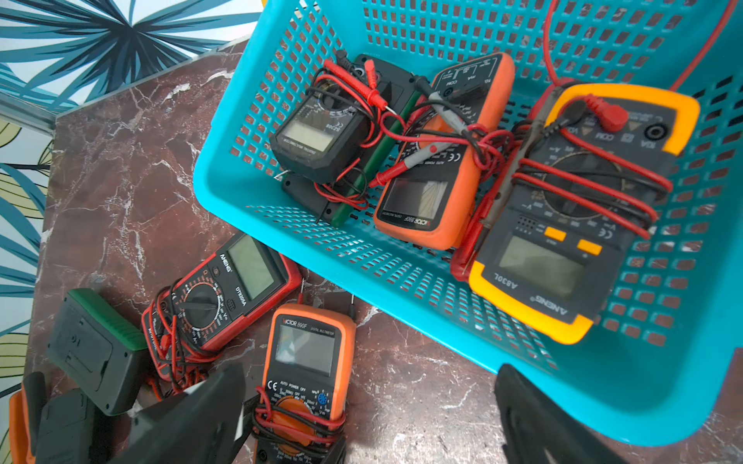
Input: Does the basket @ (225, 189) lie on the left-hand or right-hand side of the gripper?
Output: left
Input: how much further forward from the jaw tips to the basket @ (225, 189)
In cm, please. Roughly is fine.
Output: approximately 16 cm
